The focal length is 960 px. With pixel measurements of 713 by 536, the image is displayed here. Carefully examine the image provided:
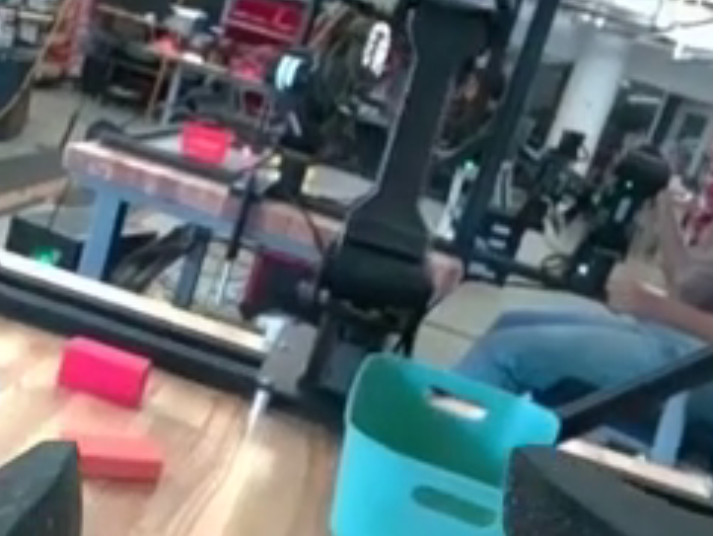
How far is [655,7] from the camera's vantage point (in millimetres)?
4482

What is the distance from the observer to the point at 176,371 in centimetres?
77.5

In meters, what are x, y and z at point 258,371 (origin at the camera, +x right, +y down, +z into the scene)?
(-0.083, 0.086, 0.791)

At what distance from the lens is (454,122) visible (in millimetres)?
734

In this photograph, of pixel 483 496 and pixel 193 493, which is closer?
pixel 483 496

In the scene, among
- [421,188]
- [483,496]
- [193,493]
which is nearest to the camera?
[483,496]

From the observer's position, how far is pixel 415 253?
2.422 ft

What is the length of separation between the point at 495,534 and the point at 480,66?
351 millimetres

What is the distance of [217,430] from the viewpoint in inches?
27.12

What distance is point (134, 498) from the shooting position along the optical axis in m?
0.550

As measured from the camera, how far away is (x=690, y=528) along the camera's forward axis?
86 mm

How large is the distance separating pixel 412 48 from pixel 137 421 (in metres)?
0.330

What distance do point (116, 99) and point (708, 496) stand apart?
14.145 ft

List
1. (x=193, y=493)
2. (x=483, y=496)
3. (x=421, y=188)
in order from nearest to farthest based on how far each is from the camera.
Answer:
(x=483, y=496), (x=193, y=493), (x=421, y=188)

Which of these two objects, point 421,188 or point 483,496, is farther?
point 421,188

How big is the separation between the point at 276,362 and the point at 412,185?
199 mm

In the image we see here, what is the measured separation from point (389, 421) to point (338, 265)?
0.410 ft

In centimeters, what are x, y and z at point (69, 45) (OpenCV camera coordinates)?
(-144.1, -111.0, 471.3)

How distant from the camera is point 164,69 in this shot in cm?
463.1

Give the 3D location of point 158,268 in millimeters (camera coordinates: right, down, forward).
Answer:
(-539, 1, 2550)

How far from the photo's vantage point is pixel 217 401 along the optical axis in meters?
0.748

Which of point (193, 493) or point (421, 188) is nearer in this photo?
point (193, 493)

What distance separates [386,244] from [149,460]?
25.9cm
